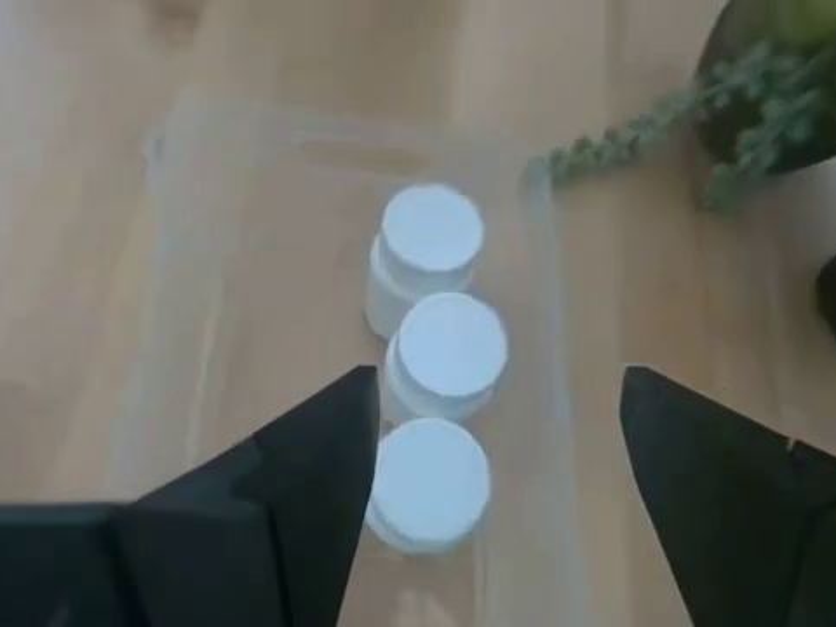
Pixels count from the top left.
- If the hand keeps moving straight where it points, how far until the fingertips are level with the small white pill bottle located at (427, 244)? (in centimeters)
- Roughly 8.8cm.
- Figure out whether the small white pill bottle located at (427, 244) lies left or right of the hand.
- Left.
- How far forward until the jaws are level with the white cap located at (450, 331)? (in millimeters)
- Roughly 69mm.
